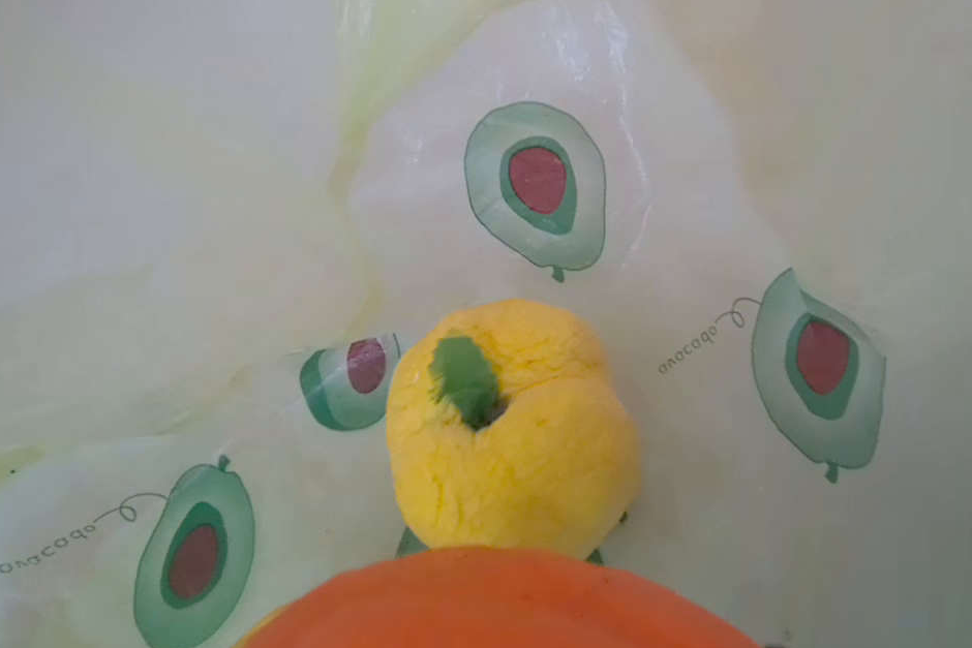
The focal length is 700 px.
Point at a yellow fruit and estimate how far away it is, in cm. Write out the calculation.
Position in the image: (511, 431)
Edges: (385, 418), (636, 434)
Apparent size = √((636 - 385)² + (434 - 418)²) = 252 px
Physical size ≈ 6.2 cm
Depth = focal length · physical size / apparent size = 700 · 6.2 / 252 = 17.2 cm
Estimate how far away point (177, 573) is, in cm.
22.4
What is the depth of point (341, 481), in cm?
22.4
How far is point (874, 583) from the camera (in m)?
0.179
